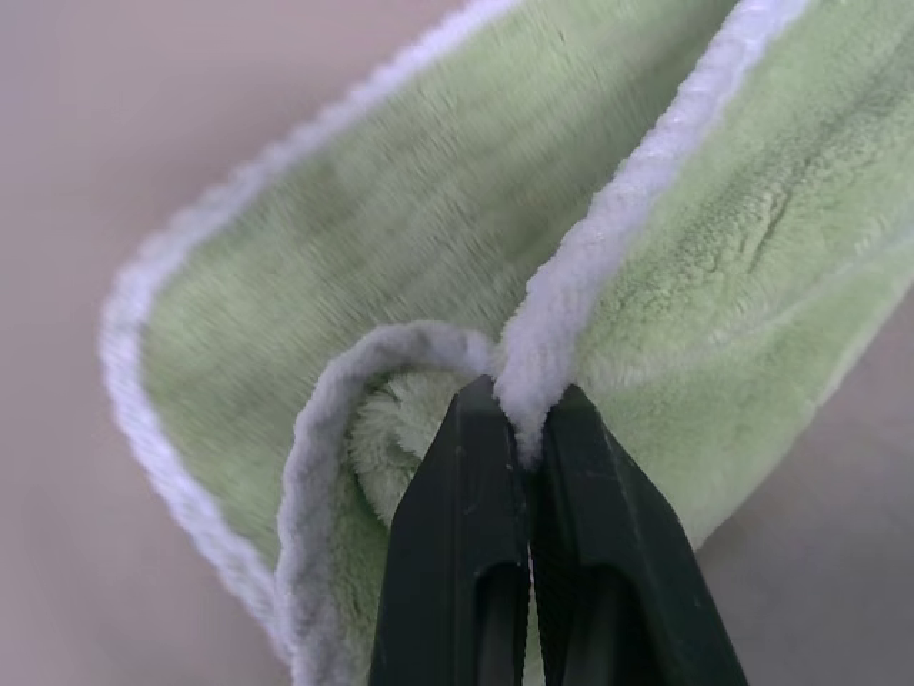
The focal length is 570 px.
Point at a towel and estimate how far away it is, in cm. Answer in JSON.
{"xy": [693, 249], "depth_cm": 10.9}
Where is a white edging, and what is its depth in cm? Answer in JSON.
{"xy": [243, 570], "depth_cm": 11.6}
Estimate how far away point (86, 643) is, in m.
0.119
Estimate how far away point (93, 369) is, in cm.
13.6
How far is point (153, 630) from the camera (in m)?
0.118
